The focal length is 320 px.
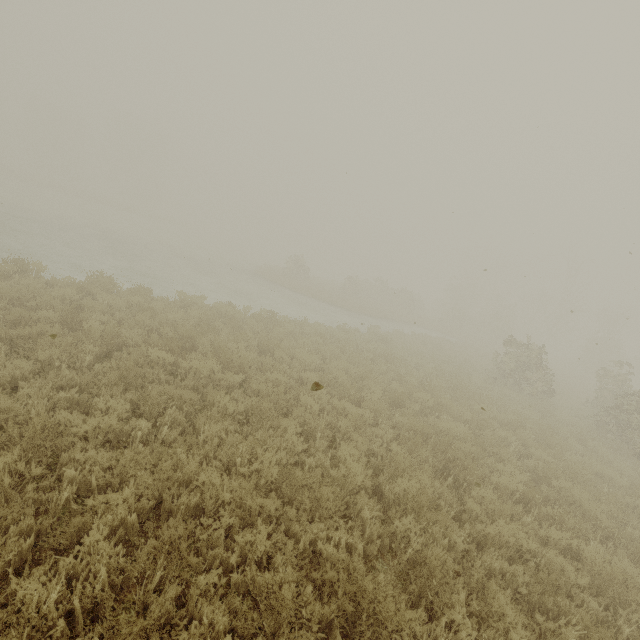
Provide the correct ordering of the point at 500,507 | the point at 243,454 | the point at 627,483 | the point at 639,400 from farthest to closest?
the point at 639,400 > the point at 627,483 > the point at 500,507 > the point at 243,454

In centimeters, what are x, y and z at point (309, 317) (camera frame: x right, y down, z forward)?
(-65, -16, 1984)

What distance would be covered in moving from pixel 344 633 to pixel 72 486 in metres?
3.52

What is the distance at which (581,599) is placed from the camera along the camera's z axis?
4711 mm

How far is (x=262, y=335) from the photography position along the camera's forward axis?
36.7 feet

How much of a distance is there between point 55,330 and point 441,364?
14.8 metres

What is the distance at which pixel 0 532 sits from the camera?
10.6 ft

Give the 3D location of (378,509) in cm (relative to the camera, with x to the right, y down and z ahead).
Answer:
(94, 303, 512)

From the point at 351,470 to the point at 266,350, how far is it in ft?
19.2

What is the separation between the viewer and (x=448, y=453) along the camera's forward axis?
23.8 ft

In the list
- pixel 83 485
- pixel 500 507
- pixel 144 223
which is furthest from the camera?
pixel 144 223

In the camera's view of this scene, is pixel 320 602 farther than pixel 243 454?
No

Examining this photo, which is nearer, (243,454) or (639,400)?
(243,454)

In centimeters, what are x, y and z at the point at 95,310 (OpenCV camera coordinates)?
(-618, -26, 880)

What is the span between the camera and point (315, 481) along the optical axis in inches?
192

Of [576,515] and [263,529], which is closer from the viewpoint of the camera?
[263,529]

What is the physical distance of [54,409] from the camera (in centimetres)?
509
